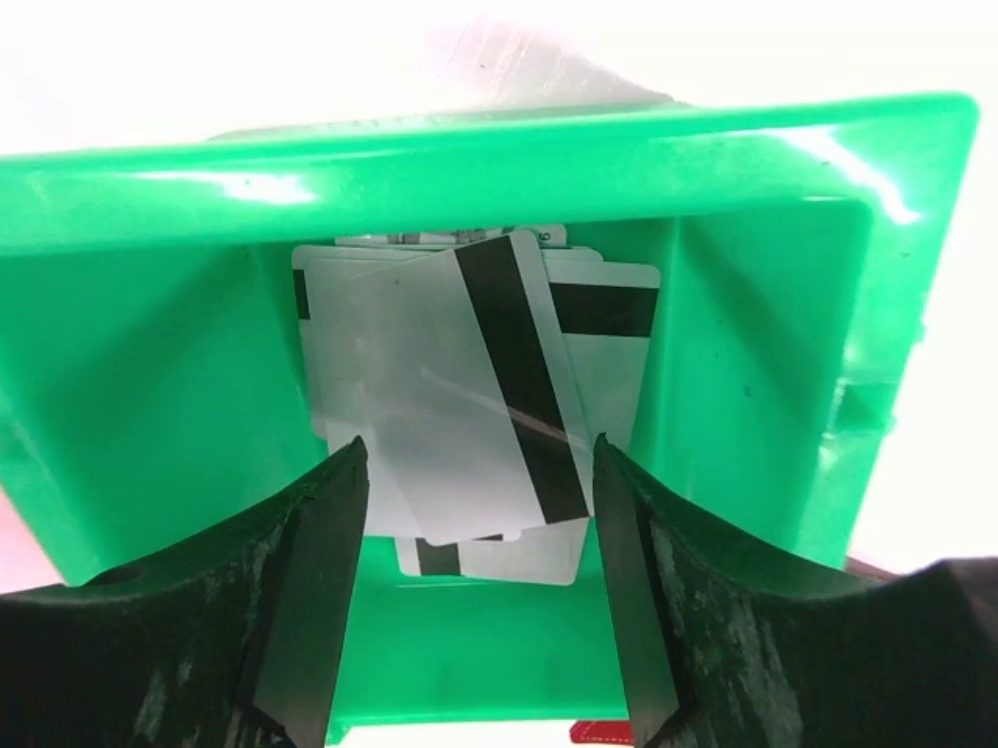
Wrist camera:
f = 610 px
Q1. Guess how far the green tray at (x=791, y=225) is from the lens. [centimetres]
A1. Roughly 9.7 centimetres.

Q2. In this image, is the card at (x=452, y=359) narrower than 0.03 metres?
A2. No.

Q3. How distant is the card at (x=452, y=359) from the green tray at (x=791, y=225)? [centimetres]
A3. Roughly 8.5 centimetres.

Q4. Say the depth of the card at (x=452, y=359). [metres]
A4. Roughly 0.155 metres.

